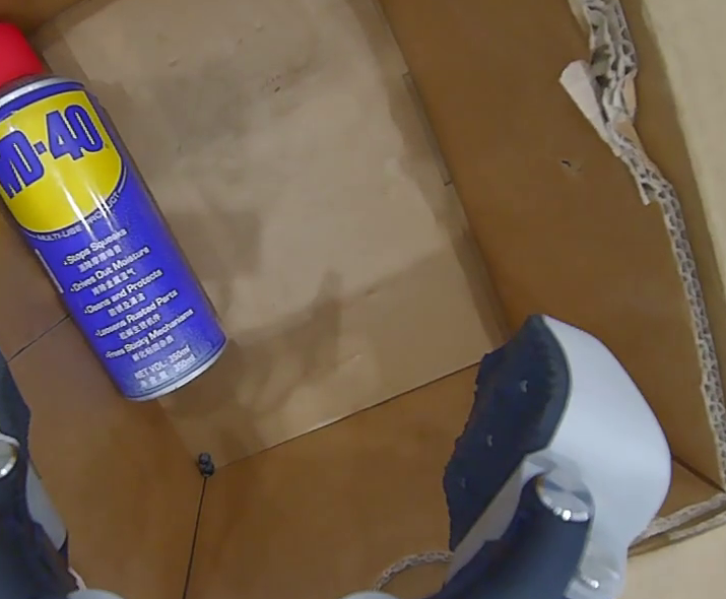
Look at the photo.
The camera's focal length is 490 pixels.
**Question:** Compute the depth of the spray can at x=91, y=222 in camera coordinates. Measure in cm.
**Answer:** Estimated at 20.4 cm.

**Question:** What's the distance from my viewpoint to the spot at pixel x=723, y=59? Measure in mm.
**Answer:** The depth is 141 mm.

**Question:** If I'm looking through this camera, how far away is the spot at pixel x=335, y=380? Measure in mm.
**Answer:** The depth is 316 mm.

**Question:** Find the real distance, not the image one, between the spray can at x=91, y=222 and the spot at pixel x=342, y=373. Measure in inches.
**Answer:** Just about 7.0 in.

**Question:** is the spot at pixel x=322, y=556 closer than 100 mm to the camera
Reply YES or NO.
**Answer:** NO

